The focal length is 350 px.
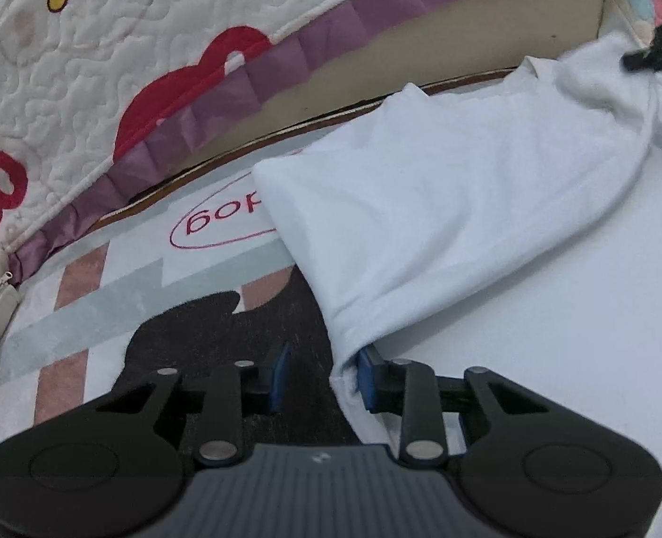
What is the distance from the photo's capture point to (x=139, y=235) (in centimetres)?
28.5

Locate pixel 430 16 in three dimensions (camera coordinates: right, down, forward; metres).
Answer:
(0.102, -0.253, 0.276)

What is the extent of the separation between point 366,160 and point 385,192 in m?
0.04

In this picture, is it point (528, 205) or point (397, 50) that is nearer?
point (528, 205)

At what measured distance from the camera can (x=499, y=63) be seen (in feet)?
1.08

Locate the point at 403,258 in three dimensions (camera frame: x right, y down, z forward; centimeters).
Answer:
(3.5, -0.5, 16.5)

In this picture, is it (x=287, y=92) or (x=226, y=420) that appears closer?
(x=226, y=420)

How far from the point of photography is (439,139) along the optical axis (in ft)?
0.75

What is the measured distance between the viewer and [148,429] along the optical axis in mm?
62

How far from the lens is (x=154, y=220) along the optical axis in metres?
0.29

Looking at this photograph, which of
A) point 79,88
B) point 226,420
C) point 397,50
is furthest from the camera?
point 397,50

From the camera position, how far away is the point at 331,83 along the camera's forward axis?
0.31m

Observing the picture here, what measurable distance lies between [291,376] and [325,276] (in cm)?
5.2

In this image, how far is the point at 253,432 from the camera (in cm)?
14.8

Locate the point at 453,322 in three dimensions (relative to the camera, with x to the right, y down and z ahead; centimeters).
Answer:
(6.0, 2.6, 16.2)

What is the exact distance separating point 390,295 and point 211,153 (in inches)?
10.36

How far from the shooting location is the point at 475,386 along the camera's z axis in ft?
0.29

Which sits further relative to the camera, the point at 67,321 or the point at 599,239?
the point at 67,321

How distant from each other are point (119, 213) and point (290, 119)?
20.7cm

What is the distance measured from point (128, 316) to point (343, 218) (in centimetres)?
17.0

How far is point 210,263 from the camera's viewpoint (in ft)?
0.78

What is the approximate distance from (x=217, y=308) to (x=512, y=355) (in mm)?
169

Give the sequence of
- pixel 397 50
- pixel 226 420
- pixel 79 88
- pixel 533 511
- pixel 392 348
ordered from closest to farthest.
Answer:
1. pixel 533 511
2. pixel 226 420
3. pixel 392 348
4. pixel 79 88
5. pixel 397 50
